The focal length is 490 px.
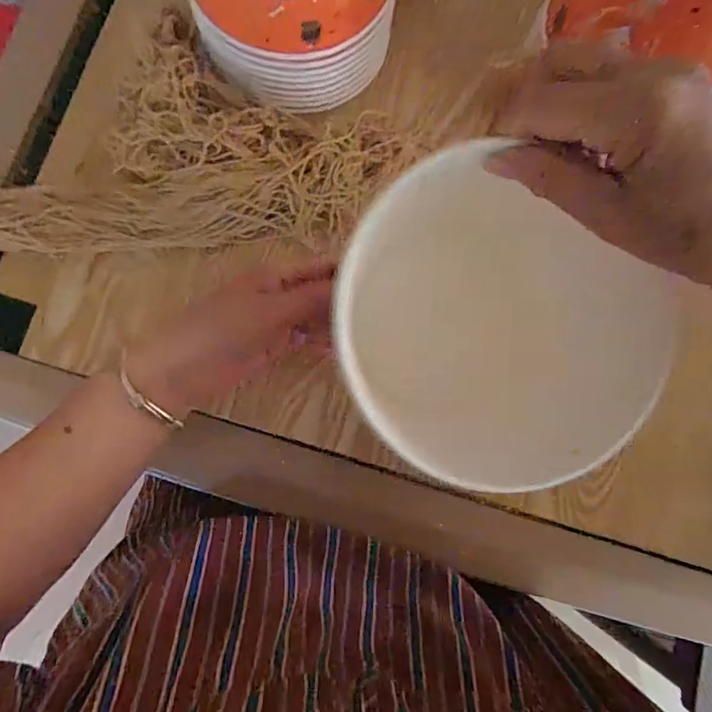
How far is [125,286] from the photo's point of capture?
40.5 cm

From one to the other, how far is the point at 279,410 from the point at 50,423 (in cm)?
15.7

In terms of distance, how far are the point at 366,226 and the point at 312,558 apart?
0.25m

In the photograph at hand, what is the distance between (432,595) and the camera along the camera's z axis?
352mm

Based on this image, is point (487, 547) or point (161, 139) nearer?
point (161, 139)

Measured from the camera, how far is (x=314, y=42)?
0.36 meters

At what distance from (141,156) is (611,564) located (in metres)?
0.50

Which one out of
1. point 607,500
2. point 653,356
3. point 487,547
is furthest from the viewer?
point 487,547

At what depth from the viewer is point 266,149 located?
0.39 metres

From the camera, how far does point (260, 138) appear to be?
0.39 metres

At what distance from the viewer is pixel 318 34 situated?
355mm

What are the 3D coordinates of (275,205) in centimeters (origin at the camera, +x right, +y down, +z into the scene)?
(-6.5, -12.1, 39.5)

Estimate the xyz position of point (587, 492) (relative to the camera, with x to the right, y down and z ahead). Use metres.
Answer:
(0.184, 0.108, 0.386)

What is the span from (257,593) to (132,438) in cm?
13.1

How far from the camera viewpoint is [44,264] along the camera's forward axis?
396mm

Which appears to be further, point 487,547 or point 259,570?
point 487,547

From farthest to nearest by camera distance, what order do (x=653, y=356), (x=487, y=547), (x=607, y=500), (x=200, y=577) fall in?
(x=487, y=547) → (x=607, y=500) → (x=200, y=577) → (x=653, y=356)

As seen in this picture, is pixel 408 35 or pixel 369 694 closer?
pixel 369 694

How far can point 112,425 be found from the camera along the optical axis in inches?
12.76

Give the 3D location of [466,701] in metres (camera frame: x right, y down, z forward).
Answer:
(0.060, 0.186, 0.262)

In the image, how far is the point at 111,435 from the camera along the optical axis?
0.32 m

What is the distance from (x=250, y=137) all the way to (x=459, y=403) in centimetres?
26.0

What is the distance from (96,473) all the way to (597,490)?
365 mm
